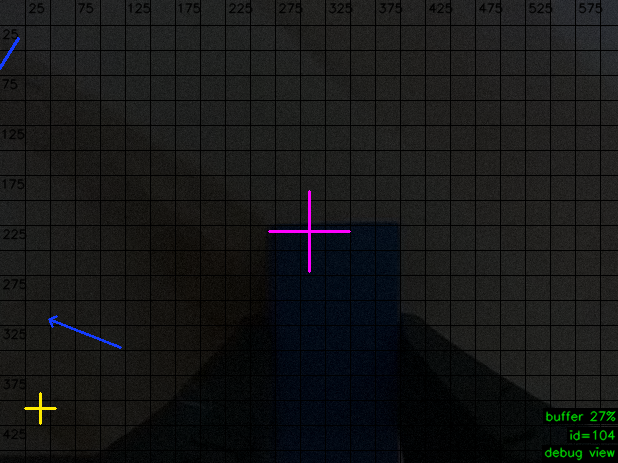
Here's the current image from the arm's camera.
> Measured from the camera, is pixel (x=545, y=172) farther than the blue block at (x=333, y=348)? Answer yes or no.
yes
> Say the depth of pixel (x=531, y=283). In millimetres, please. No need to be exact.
133 mm.
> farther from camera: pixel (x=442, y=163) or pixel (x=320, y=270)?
The farther one is pixel (x=442, y=163).
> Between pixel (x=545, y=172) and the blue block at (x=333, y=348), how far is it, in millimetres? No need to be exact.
Estimated: 75 mm.
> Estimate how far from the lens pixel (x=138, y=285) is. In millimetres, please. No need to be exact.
About 118 mm.
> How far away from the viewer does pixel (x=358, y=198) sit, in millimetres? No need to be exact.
About 127 mm.
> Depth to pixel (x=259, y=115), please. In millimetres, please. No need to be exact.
Pixel (x=259, y=115) sits about 124 mm away.
